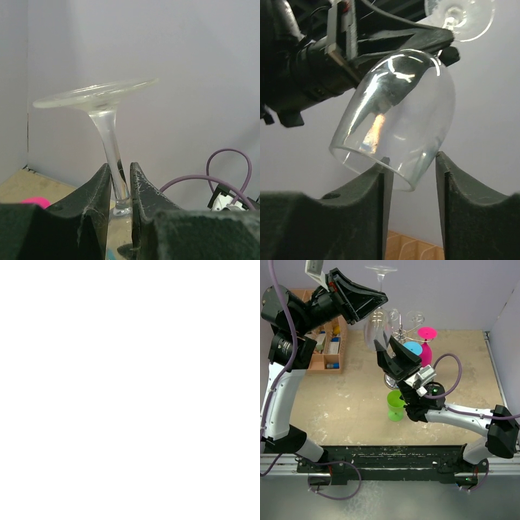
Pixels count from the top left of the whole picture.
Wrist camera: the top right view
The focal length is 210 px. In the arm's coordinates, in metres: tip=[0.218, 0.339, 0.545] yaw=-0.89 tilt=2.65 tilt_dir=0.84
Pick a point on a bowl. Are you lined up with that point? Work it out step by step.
Bowl: pixel (401, 108)
Spot straight below the gripper: (414, 155)
Gap right in the image ≈ -0.011 m
Gap up in the image ≈ -0.001 m
Image right, in the arm's axes = (cos(yaw), sin(yaw)) = (cos(-0.89), sin(-0.89)) = (0.629, -0.777)
Image up, in the arm's axes = (-sin(yaw), cos(yaw)) = (0.777, 0.629)
Move = gap right * image right + gap up * image up = -0.011 * (0.629, -0.777) + (-0.001) * (0.777, 0.629) = (-0.008, 0.008) m
Goal = tip + move = (0.218, 0.339) + (-0.008, 0.008) = (0.210, 0.347) m
Length of the move = sqrt((-0.008)^2 + 0.008^2) = 0.011 m
Lined up (within 0.02 m)? 0.011 < 0.02, so yes
